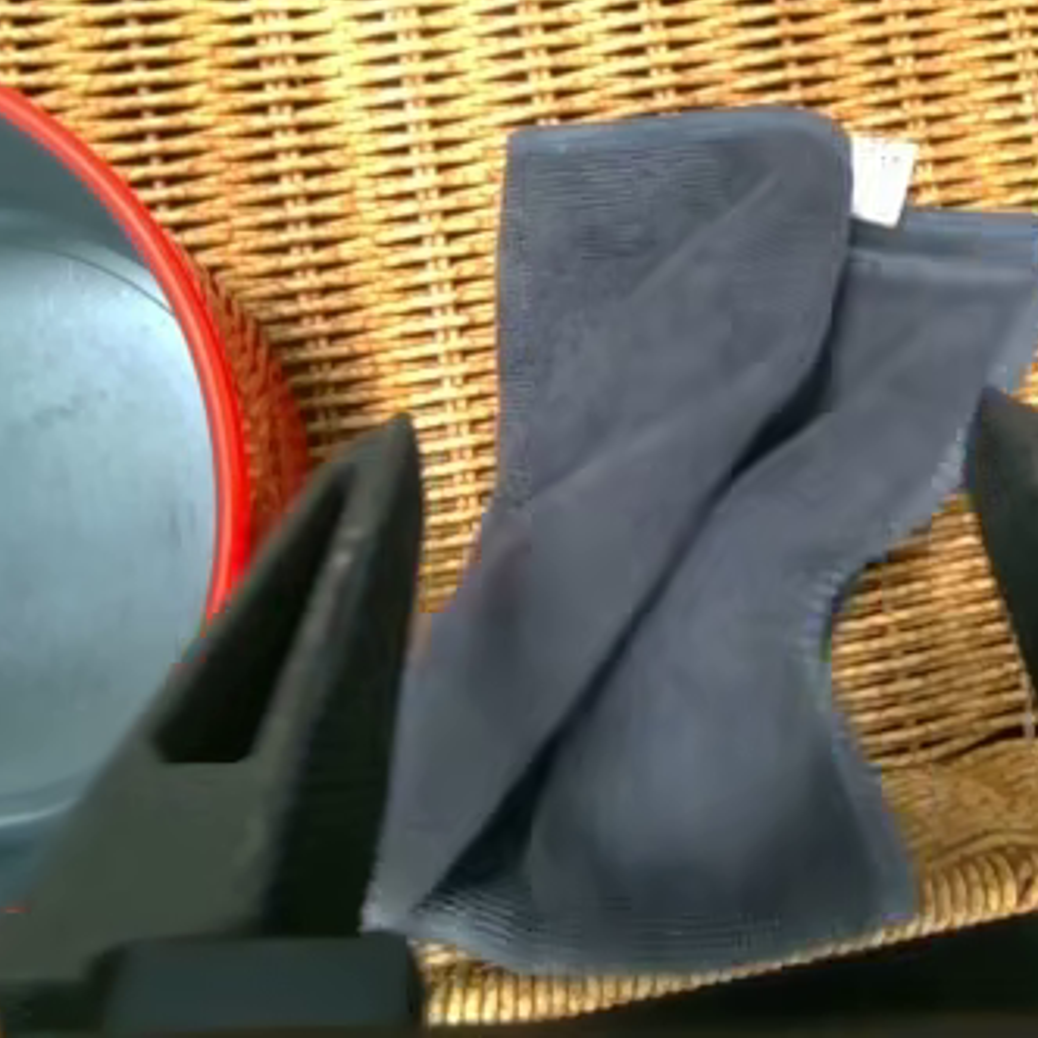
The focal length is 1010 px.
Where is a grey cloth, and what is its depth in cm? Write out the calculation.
Position in the image: (695, 570)
Edges: (633, 972), (805, 114)
Span in the image = √((805 - 633)² + (972 - 114)²) = 875 px
Real span ≈ 16.2 cm
Depth = focal length × real span / span in the image = 1010 × 16.2 / 875 = 18.7 cm
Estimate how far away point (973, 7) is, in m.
0.237
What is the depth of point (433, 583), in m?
0.218
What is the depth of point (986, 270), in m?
0.206
